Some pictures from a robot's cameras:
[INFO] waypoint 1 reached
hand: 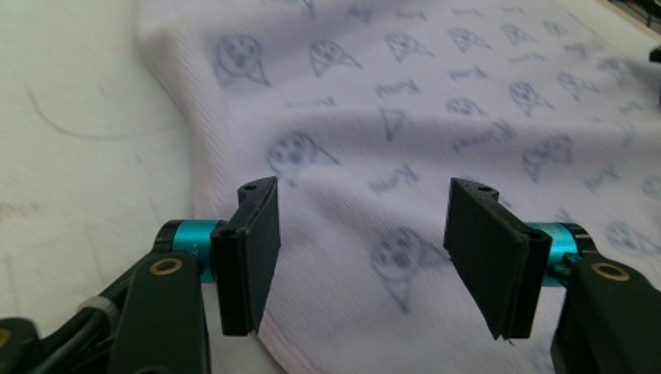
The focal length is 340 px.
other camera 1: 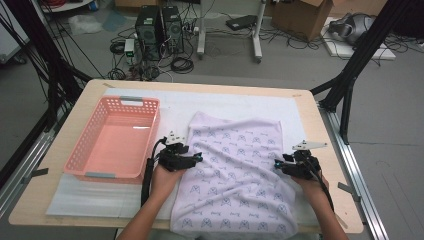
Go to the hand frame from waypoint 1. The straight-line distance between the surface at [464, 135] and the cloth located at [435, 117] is 0.6 inches.
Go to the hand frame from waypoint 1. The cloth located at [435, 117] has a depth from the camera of 6.5 inches.
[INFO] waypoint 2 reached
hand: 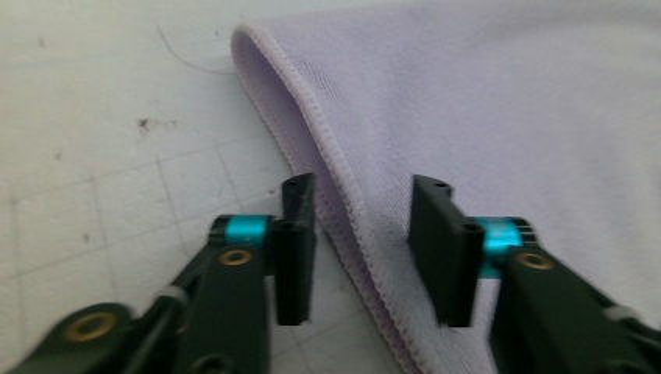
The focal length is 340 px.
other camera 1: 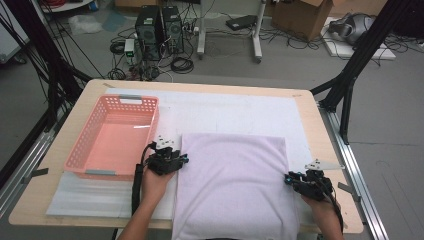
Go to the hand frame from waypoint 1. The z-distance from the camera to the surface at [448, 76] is 7.8 inches.
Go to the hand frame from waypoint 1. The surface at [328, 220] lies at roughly 4.4 inches from the camera.
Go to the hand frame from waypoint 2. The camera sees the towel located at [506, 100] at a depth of 6.5 inches.
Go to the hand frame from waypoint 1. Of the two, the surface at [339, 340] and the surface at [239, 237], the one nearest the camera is the surface at [239, 237].
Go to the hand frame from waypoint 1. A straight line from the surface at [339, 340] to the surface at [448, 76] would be 6.3 inches long.
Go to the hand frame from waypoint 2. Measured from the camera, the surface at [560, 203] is 5.1 inches away.
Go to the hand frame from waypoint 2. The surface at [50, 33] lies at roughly 5.3 inches from the camera.
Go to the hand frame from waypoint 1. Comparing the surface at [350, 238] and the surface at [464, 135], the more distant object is the surface at [464, 135].
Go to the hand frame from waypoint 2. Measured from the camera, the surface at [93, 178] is 4.2 inches away.
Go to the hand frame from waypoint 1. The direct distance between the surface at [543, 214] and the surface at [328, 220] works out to 4.0 inches.
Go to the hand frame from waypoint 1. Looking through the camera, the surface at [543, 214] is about 5.8 inches away.
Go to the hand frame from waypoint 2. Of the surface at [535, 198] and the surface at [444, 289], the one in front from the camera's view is the surface at [444, 289].
